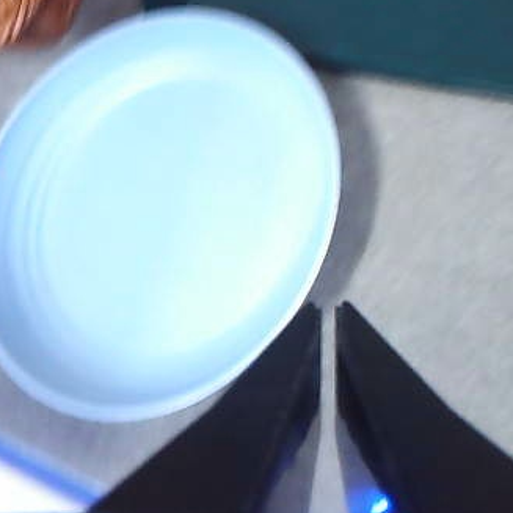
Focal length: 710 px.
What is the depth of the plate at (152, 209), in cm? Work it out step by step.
True span ≈ 19.7 cm
Edge pixels: (10, 375), (293, 52)
Apparent span = √((293 - 10)² + (375 - 52)²) = 429 px
Depth = focal length · true span / apparent span = 710 · 19.7 / 429 = 32.6 cm
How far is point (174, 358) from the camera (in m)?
0.33
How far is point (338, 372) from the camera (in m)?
0.10
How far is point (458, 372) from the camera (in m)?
0.29
